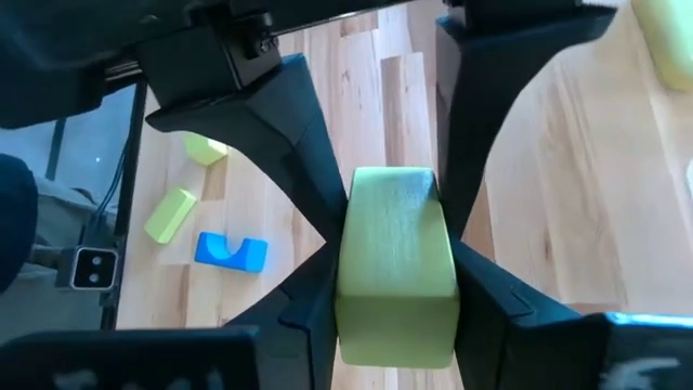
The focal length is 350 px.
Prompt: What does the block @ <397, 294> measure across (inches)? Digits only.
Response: 1.1

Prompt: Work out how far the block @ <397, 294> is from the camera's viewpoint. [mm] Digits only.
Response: 80

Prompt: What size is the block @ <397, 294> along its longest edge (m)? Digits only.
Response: 0.064

